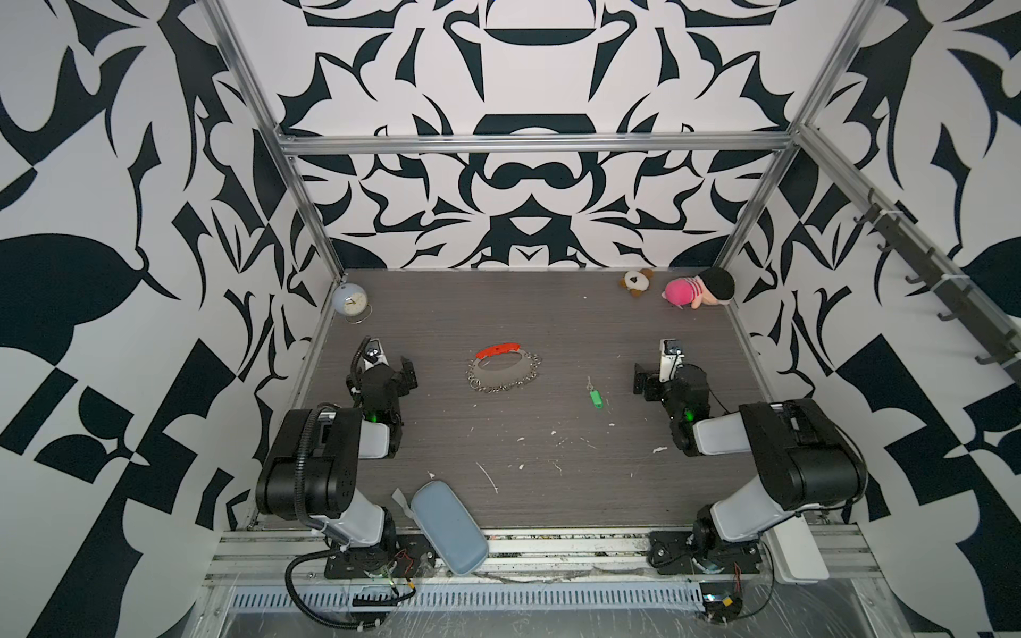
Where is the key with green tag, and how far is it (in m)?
(596, 397), 0.973 m
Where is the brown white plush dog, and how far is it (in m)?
(636, 283), 1.182 m
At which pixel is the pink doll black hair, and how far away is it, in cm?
(713, 285), 112.0 cm
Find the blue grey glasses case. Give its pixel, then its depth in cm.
(435, 506), 78.7 cm
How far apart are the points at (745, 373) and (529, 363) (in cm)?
55.4
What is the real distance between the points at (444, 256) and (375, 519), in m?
0.788
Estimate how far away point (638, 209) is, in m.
1.136
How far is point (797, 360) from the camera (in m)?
0.952
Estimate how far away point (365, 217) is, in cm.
114.3
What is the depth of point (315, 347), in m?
1.125
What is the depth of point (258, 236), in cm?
90.9
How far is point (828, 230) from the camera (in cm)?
86.9
